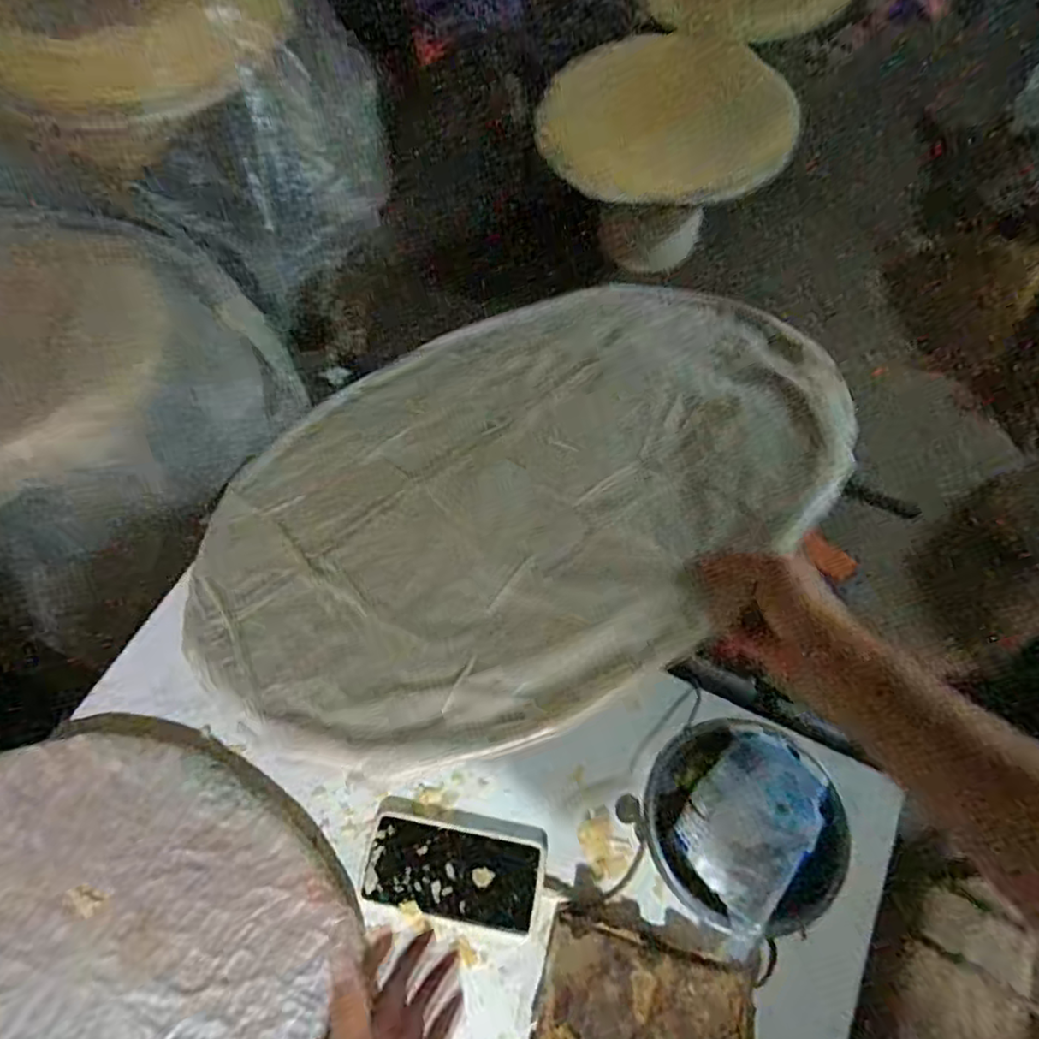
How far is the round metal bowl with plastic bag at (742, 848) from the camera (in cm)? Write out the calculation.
Opposite edges: (745, 719), (745, 941)
Actual size ≈ 19.2 cm
Size in pixels = 941 - 719 = 222 px
Focal length ≈ 640 px
Distance = focal length · actual size / size in pixels = 640 · 19.2 / 222 = 55.4 cm
